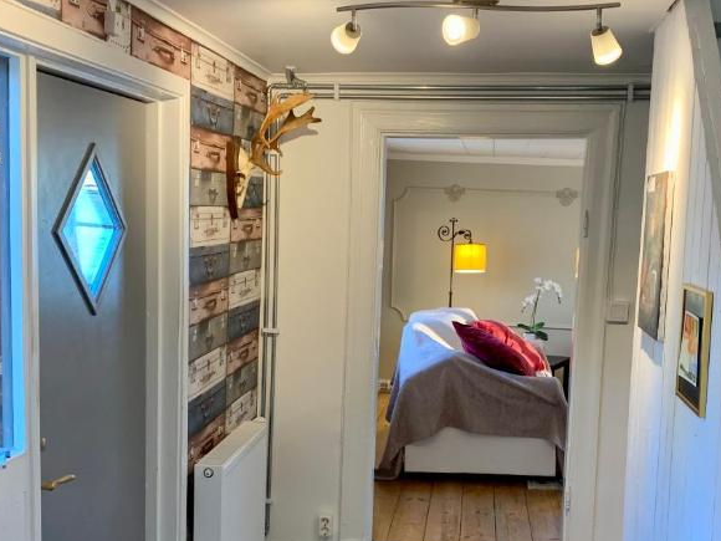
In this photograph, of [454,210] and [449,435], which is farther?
[454,210]

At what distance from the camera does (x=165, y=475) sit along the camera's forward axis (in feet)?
9.60

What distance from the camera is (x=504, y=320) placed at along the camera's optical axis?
27.4 ft

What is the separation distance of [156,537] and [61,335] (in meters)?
0.93

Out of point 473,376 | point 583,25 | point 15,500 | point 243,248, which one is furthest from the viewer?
point 473,376

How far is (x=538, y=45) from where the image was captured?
3.10 metres

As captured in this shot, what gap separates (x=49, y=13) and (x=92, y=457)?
46.5 inches

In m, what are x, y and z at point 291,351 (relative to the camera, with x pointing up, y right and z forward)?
(-0.37, -0.31, 4.01)

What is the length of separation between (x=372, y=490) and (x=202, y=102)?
190cm

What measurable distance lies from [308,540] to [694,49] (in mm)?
2798

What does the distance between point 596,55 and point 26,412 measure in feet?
5.65

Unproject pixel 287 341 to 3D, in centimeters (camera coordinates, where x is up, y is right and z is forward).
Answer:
(-32, -32, 401)

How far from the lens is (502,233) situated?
8.33m

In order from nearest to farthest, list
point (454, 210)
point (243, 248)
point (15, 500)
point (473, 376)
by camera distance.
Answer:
point (15, 500) → point (243, 248) → point (473, 376) → point (454, 210)

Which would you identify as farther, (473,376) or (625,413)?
(473,376)

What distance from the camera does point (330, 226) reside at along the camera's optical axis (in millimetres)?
3973

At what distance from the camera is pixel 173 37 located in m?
2.86

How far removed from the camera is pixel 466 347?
5.37 metres

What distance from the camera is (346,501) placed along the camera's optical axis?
4.00 metres

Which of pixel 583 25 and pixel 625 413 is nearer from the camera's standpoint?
pixel 583 25

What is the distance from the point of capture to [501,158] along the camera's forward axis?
800 centimetres

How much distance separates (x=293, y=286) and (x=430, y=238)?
4456 millimetres

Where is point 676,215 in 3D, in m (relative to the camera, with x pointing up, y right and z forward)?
(0.15, 0.84, 2.33)
